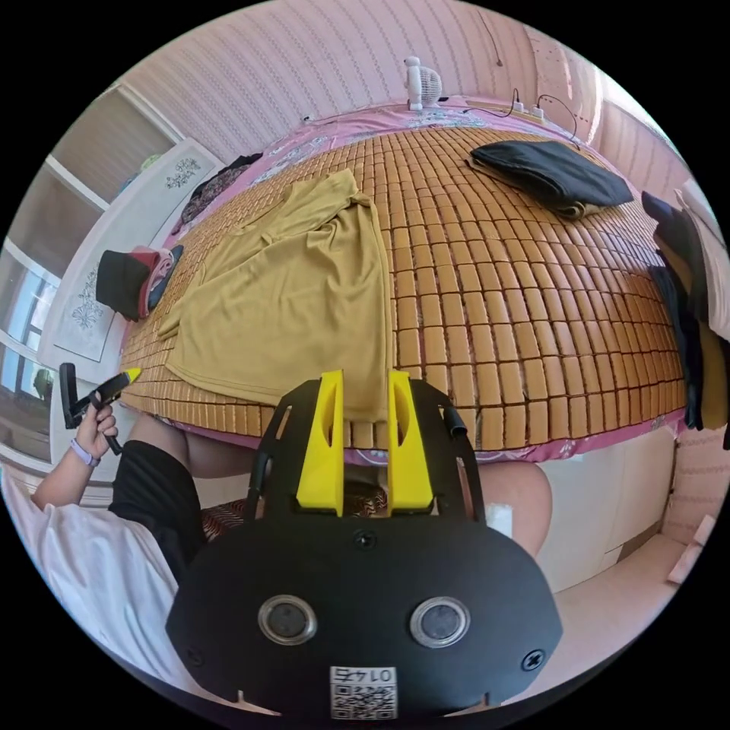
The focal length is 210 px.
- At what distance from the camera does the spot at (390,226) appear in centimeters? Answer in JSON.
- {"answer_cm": 24.5}
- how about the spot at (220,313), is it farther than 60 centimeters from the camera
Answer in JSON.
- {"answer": false}
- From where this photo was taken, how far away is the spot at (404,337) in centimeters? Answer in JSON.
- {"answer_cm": 20.0}
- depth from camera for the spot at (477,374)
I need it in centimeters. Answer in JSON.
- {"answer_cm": 17.2}
